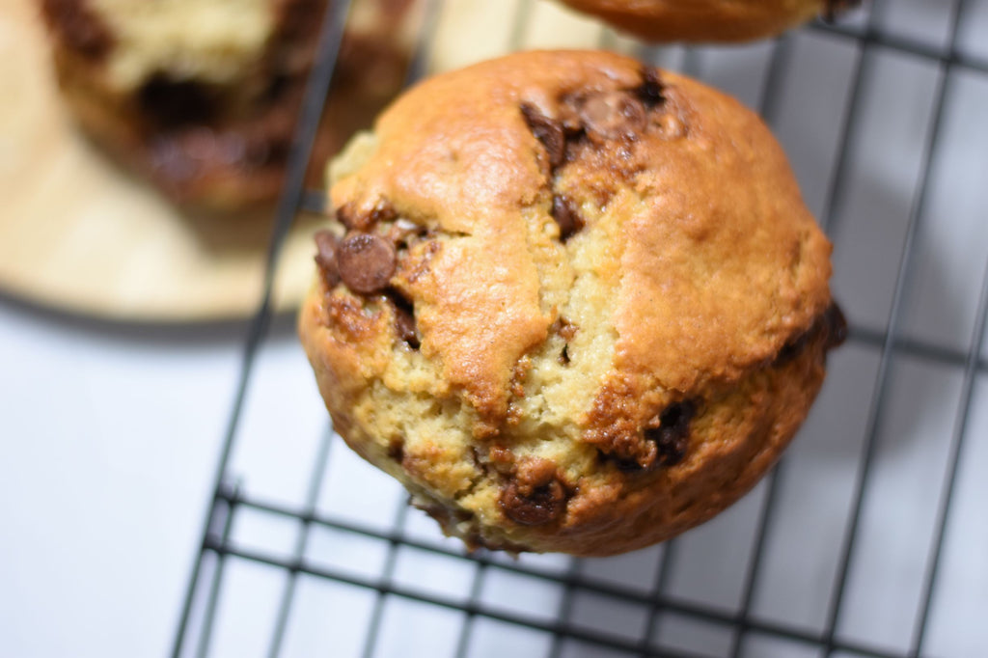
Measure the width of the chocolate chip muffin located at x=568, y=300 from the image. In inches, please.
2.9
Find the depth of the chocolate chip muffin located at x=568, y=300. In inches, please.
7.2
